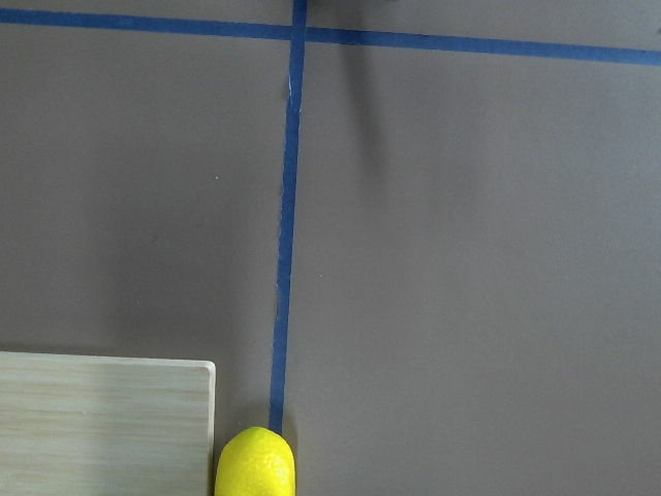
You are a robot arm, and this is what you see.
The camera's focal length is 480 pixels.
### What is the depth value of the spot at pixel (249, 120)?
~13.4 in

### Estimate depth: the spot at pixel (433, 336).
~13.7 in

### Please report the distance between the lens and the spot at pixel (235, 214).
~13.5 in

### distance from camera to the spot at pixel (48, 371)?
~13.0 in

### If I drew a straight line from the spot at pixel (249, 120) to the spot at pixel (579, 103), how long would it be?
~9.4 in

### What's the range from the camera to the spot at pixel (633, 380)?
~13.9 in

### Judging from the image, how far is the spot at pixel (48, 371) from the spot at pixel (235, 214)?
~6.7 in

